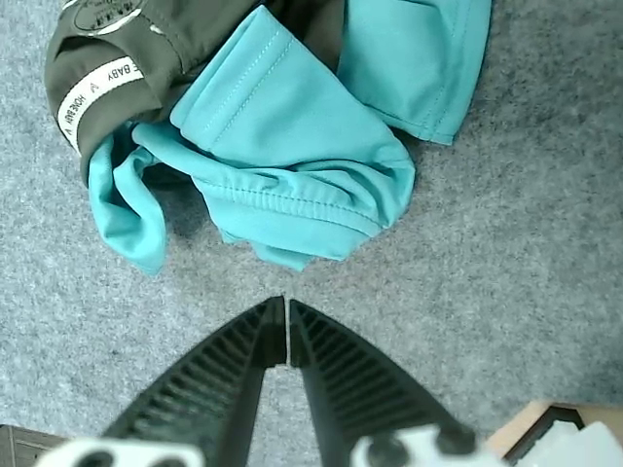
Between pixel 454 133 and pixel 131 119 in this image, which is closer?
pixel 131 119

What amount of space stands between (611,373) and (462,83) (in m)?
0.172

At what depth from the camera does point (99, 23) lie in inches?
7.34

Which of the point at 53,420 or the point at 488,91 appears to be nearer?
the point at 488,91

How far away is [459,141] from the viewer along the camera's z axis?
234 millimetres

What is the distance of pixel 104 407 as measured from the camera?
1.061 feet

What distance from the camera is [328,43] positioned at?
20.3cm

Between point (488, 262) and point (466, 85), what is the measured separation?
0.308ft

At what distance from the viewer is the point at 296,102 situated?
7.65 inches

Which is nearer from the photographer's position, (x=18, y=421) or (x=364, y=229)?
(x=364, y=229)

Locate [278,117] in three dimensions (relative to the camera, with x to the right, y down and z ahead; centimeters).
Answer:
(-1.4, -5.3, 19.7)

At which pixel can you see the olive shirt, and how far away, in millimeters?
(127, 58), 189 millimeters

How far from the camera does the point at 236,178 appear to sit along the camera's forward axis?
20.4cm

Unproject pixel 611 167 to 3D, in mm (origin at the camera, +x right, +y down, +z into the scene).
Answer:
(150, -33, 218)

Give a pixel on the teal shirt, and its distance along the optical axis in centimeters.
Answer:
[292,165], 21.1 centimeters

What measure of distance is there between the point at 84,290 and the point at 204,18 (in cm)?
21.4

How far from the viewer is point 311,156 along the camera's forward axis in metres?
0.208

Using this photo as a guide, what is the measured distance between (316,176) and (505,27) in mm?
120

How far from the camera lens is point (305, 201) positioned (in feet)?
0.675
